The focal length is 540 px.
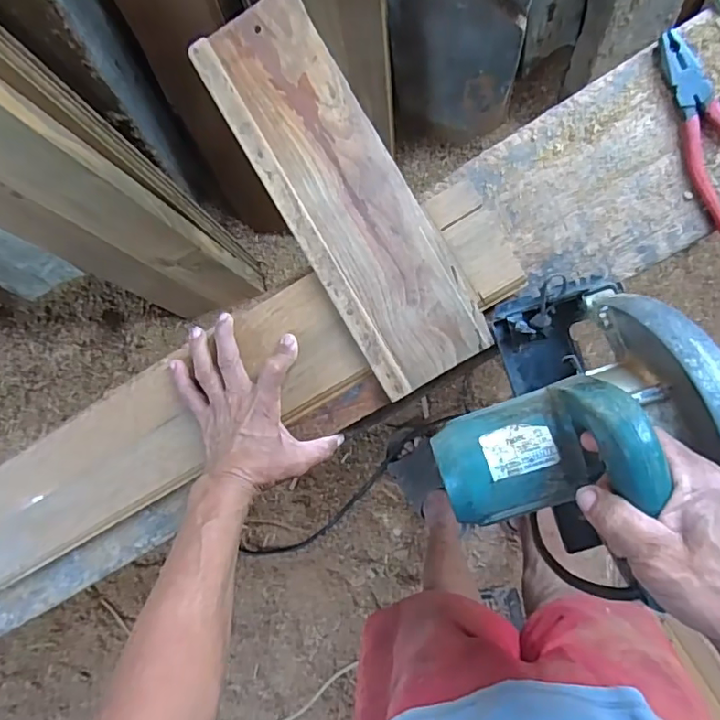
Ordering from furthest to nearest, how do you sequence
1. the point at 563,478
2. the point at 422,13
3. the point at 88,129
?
the point at 422,13 > the point at 88,129 > the point at 563,478

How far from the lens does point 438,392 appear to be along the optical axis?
1179mm

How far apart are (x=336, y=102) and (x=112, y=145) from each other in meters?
0.34

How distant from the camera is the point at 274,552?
1289 millimetres

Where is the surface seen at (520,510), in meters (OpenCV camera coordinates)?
(0.124, 0.116, 0.419)

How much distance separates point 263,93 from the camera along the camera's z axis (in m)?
0.53

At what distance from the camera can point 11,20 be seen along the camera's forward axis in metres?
0.60

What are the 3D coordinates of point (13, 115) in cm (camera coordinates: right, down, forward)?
(-36.7, -25.9, 57.8)

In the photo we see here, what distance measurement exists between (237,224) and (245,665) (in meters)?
1.01

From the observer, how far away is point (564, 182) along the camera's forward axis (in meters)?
0.53

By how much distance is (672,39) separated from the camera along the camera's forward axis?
19.25 inches

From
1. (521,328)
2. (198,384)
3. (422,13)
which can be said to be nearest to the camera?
(521,328)

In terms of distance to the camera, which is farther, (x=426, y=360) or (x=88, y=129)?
(x=88, y=129)

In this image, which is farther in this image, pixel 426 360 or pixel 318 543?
pixel 318 543

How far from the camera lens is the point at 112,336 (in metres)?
1.08

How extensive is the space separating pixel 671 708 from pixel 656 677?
0.04 m

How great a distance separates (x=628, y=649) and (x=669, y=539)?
441 mm

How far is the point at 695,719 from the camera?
55.5cm

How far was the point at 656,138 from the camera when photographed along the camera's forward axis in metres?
0.51

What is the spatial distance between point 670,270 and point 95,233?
1024 mm

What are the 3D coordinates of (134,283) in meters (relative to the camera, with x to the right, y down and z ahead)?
(-0.405, -0.139, 0.984)

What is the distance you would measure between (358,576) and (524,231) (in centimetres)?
95.8

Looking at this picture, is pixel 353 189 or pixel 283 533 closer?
pixel 353 189
